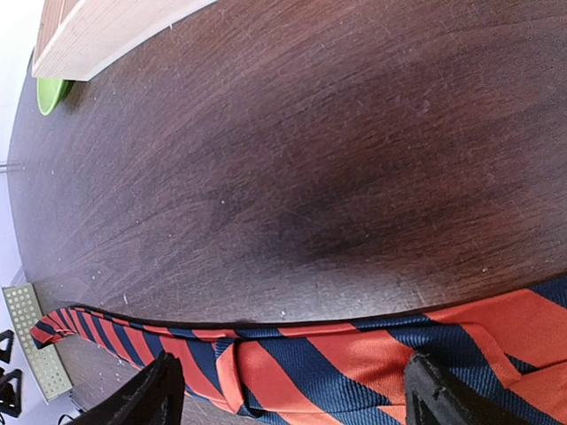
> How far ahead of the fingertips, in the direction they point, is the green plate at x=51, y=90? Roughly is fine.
22 cm
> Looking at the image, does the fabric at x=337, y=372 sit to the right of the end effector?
Yes
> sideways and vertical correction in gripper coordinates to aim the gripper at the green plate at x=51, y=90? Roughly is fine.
27 cm to the left, 11 cm up
